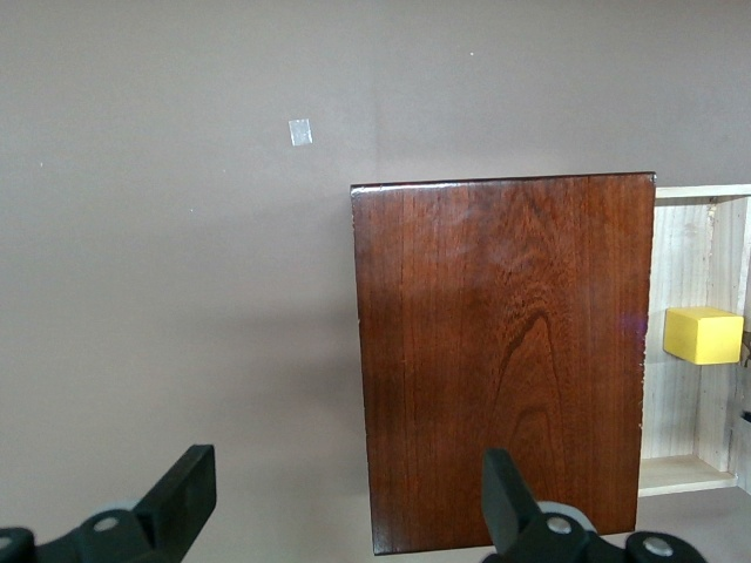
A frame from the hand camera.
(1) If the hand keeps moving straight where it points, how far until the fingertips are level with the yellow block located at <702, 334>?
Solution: 290 mm
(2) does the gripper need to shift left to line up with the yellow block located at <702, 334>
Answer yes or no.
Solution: no
